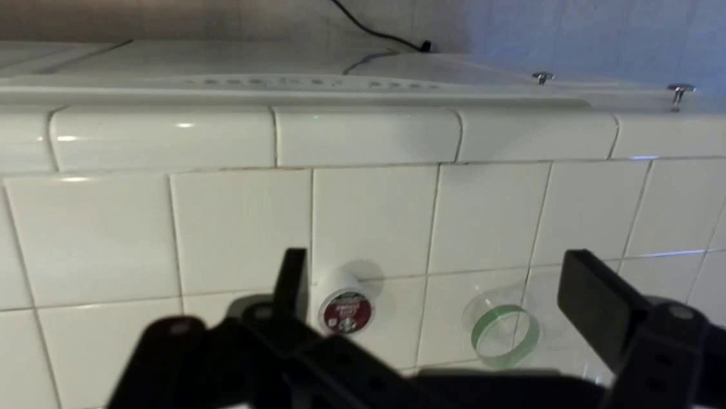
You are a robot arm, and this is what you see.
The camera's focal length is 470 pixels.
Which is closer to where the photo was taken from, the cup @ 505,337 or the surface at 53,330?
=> The surface at 53,330.
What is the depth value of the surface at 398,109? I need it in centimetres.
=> Approximately 40.1 cm.
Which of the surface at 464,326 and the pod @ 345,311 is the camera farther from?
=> The surface at 464,326.
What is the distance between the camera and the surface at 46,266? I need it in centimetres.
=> Approximately 36.0 cm.
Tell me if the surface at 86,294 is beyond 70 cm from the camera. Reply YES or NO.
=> NO.
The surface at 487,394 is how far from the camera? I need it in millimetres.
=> Approximately 91 mm.
